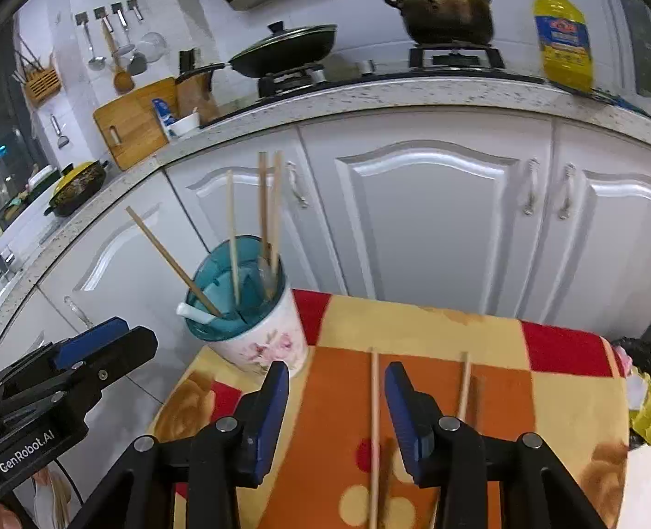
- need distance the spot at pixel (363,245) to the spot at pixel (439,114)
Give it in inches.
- 13.2 in
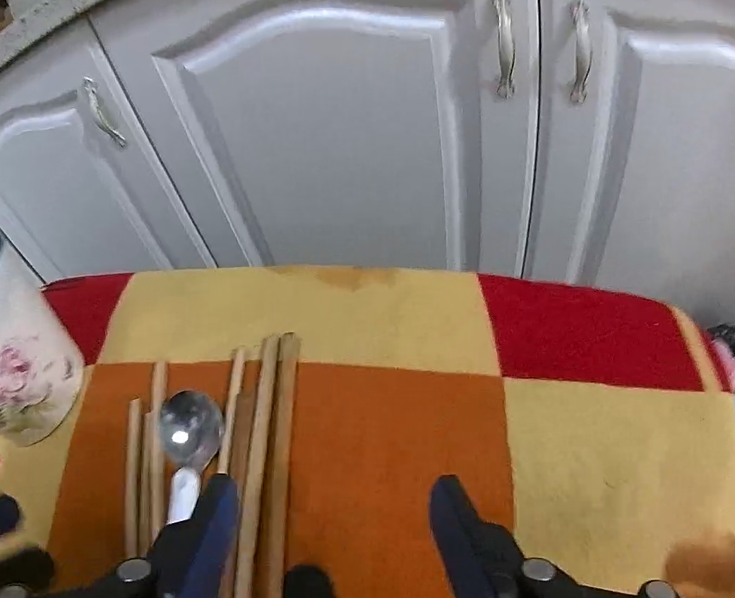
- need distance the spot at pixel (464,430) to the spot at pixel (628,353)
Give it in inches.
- 4.2 in
